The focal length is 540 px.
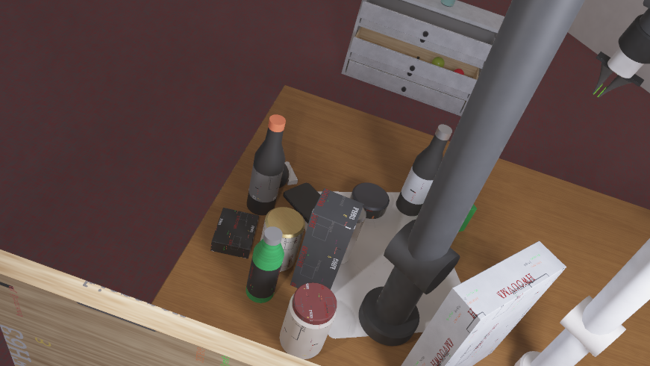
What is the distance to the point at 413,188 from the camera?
3.826 feet

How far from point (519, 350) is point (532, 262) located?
0.296 m

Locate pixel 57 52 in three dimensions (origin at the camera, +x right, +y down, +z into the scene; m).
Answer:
(-1.263, -0.614, 2.545)

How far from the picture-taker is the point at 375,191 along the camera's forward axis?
1199mm

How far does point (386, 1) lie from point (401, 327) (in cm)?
205.4

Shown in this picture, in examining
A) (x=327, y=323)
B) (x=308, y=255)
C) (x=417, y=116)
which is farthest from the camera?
(x=417, y=116)

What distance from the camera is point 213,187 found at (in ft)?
7.074

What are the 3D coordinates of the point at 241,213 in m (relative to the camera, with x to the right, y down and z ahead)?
(-0.166, 0.062, 1.075)

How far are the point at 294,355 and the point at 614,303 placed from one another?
0.493 meters

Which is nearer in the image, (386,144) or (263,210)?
(263,210)

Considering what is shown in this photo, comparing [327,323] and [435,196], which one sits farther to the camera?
[327,323]

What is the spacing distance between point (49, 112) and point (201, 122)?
2.024 feet

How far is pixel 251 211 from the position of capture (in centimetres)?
112.4

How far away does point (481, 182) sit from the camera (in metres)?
0.699

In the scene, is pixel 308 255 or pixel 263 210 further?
pixel 263 210

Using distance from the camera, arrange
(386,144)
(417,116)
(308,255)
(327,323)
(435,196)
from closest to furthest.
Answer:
(435,196), (327,323), (308,255), (386,144), (417,116)

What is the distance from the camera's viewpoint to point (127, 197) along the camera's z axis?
202.3 cm

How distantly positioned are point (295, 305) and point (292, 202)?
0.349 m

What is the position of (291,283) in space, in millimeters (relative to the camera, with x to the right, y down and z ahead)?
(-63, 188, 1011)

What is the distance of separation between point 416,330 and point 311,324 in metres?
0.259

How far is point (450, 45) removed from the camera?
2.520m

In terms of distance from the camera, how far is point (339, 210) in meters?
0.893

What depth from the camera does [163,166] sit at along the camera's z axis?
217.5 centimetres
